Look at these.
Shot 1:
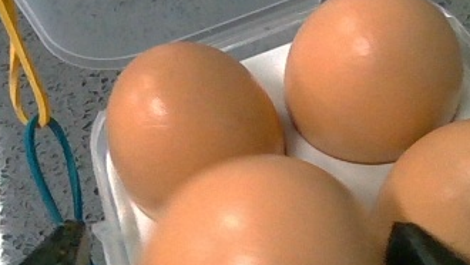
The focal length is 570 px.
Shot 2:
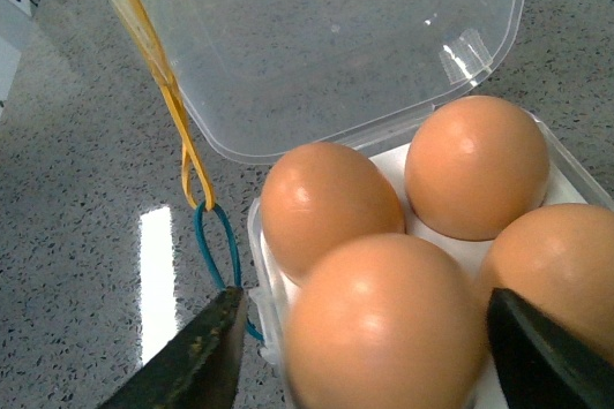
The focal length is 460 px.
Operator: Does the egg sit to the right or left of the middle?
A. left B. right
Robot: B
